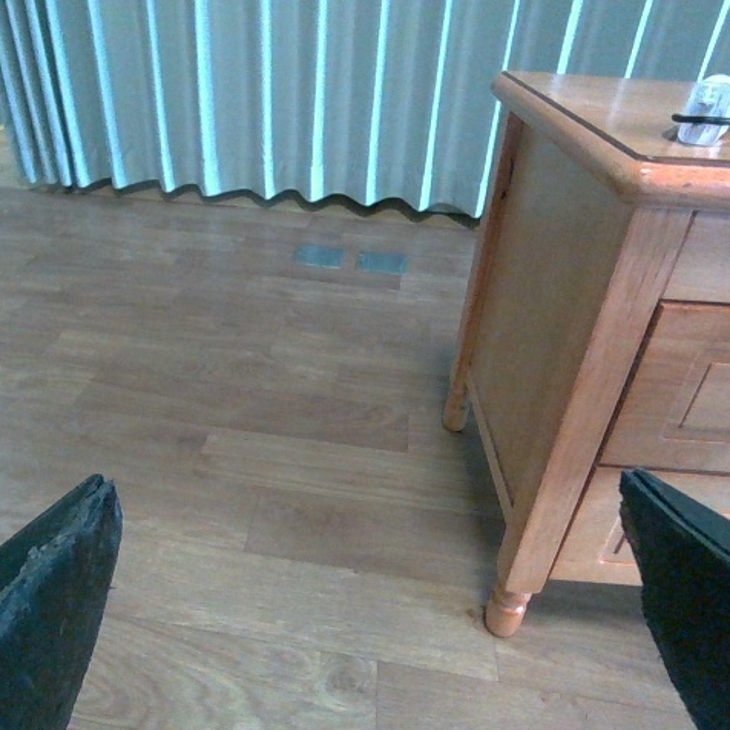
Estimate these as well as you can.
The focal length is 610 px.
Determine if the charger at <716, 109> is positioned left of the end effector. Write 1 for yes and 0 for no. 0
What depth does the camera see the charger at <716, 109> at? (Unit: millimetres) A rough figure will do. It's roughly 388 mm from the lens.
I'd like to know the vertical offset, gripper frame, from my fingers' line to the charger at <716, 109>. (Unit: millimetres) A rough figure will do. 21 mm up.
